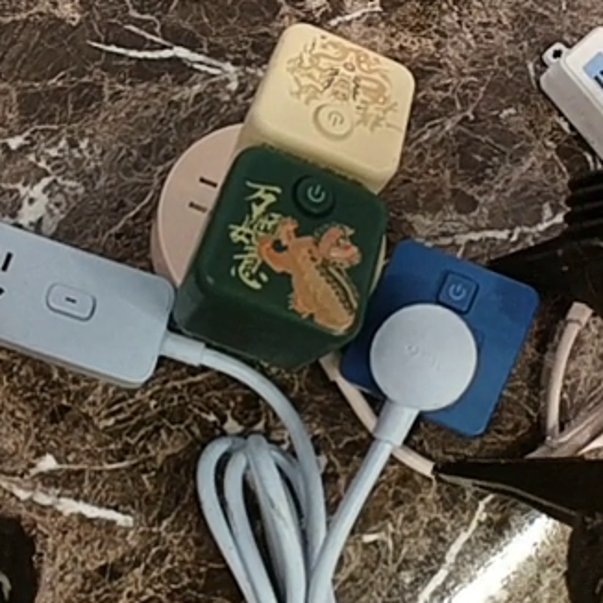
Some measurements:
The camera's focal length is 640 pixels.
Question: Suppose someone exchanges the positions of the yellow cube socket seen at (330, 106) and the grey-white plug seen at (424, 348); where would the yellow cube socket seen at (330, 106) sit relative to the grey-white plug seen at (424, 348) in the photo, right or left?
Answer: right

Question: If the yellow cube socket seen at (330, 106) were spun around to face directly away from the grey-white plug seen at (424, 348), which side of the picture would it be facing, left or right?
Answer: left

